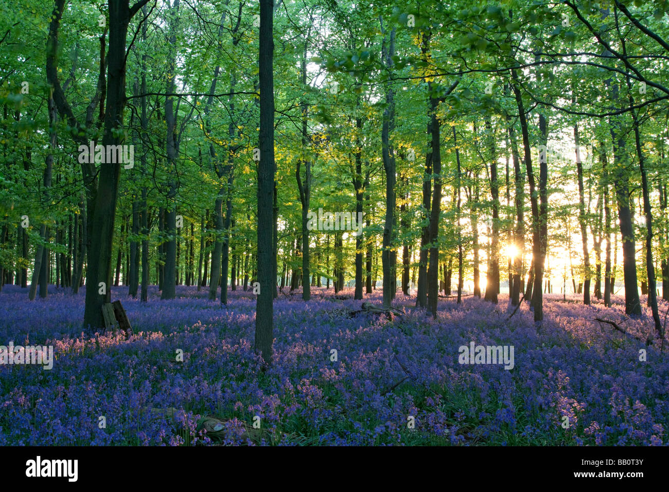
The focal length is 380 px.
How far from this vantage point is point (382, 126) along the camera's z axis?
49.3 ft

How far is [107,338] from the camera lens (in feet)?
24.8

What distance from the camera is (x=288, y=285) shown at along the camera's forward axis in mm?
66312

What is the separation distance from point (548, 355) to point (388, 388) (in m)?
3.91

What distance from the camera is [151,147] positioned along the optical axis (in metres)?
8.53

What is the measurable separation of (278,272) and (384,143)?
38.3 meters

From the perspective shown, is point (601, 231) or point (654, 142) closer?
point (654, 142)

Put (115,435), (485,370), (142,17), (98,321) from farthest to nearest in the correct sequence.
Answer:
1. (142,17)
2. (98,321)
3. (485,370)
4. (115,435)

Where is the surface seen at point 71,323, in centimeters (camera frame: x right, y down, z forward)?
(-673, 198, 961)

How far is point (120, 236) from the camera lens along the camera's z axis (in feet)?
69.6

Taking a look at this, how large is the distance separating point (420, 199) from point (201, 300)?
17.2 m

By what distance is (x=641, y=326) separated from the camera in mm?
12062

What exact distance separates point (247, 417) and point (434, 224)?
1056cm

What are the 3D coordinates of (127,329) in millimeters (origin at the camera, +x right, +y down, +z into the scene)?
(-4804, 1944, 8734)

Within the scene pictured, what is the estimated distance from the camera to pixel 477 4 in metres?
5.84

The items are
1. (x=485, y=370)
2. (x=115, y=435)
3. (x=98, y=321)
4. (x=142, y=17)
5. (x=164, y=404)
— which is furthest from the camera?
(x=142, y=17)

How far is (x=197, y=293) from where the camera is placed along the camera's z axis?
2739 cm

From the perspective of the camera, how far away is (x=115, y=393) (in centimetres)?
474

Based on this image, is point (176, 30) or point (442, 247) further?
point (442, 247)

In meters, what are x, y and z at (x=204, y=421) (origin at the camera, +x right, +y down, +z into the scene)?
(-1.55, 2.08, 4.45)

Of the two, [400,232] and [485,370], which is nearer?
[485,370]

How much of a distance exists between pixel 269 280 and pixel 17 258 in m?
19.9

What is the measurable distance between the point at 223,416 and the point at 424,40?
13097 mm
